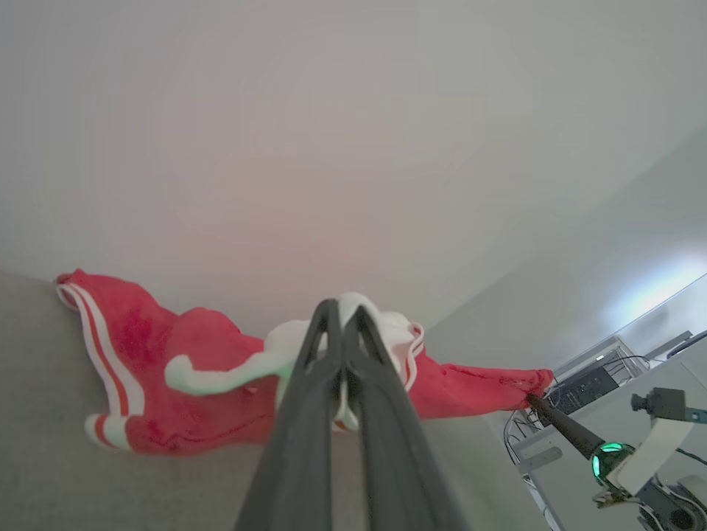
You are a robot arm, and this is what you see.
> Camera distance of the pale wall at (344, 110) (mm)? Answer in JSON.
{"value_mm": 314}
> From where this photo was taken, how far away is the spot at (129, 87) (mm)? Answer in JSON.
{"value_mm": 240}
> Could you estimate how far the spot at (28, 324) is from the camera (mm)? Answer in JSON.
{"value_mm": 200}
> What's the distance from my viewpoint to the spot at (256, 102) (mm)? Answer in JSON.
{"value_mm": 280}
> What's the distance from my viewpoint to the spot at (77, 414) (mm)? Answer in JSON.
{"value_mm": 188}
> Report the depth value at the spot at (376, 108). Report lengths in mm. Answer in JSON.
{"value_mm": 326}
